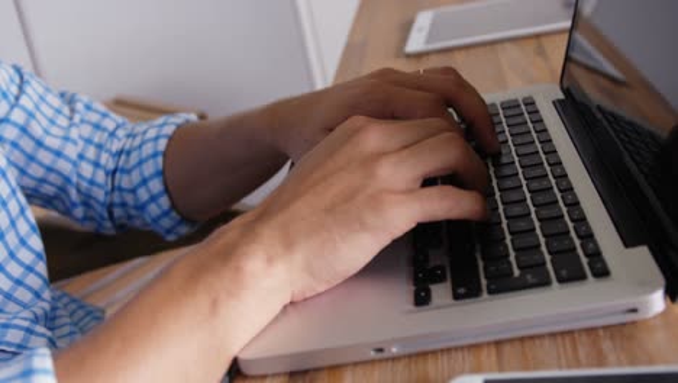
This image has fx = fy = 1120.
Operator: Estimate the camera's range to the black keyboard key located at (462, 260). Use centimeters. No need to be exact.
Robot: Estimated at 90 cm.
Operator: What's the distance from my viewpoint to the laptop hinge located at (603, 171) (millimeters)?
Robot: About 981 mm from the camera.
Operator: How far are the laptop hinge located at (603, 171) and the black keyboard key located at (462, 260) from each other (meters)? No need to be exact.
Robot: The distance is about 0.17 m.
